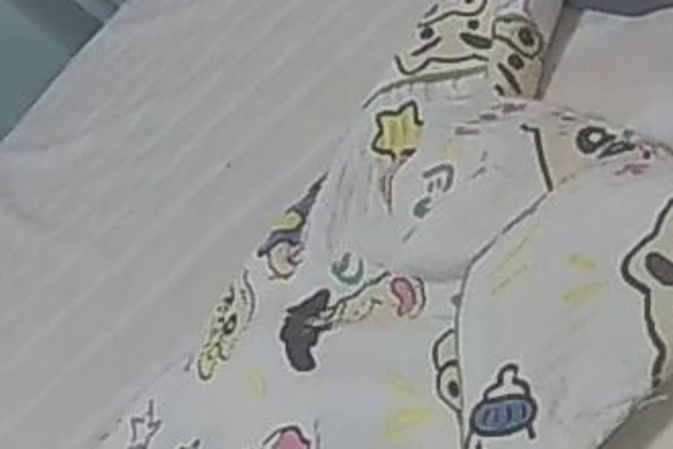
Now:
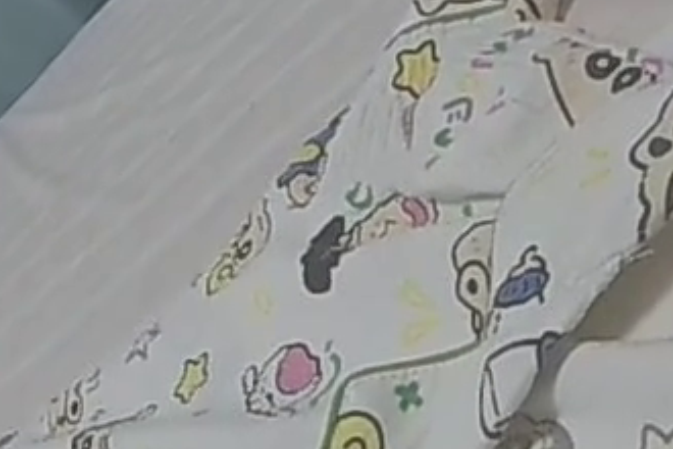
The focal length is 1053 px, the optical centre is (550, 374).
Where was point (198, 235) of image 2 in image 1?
[179, 302]
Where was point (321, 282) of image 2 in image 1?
[304, 359]
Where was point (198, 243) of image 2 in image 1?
[180, 313]
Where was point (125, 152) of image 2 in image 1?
[109, 205]
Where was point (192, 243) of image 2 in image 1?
[173, 311]
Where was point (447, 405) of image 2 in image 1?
out of view
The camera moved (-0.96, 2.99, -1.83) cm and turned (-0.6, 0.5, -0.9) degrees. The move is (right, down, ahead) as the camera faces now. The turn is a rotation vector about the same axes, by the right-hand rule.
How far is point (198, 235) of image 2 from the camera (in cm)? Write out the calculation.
In image 1: (179, 302)
Lens distortion: too large to triangulate
Depth: about 53.7 cm
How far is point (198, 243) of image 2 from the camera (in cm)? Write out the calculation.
In image 1: (180, 313)
Lens distortion: too large to triangulate
Depth: about 53.0 cm
